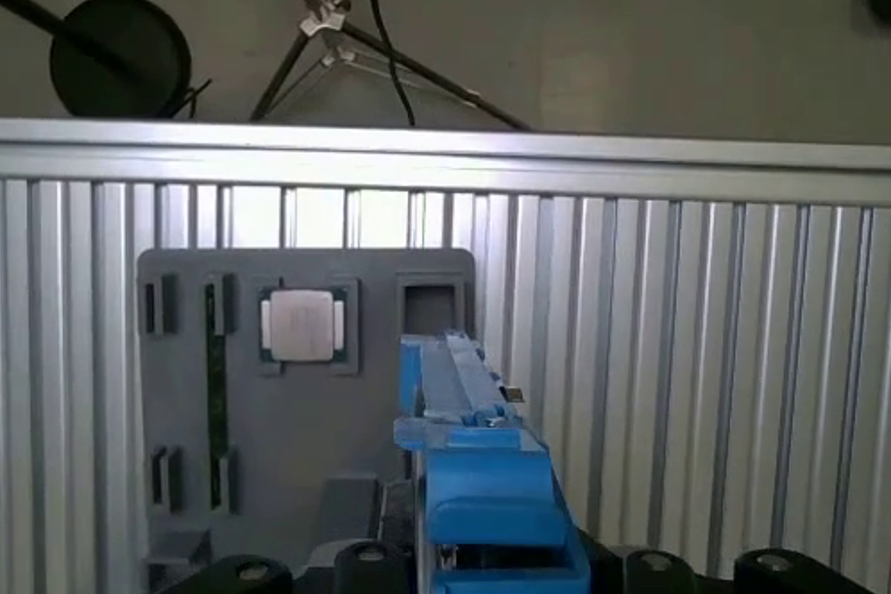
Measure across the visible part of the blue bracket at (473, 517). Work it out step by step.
Real size ≈ 2.3 cm
Edges: (424, 526), (563, 501)
Size in the image = √((563 − 424)² + (526 − 501)²) = 141 px
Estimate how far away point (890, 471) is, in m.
0.45
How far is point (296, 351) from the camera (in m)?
0.42
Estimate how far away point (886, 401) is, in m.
0.45
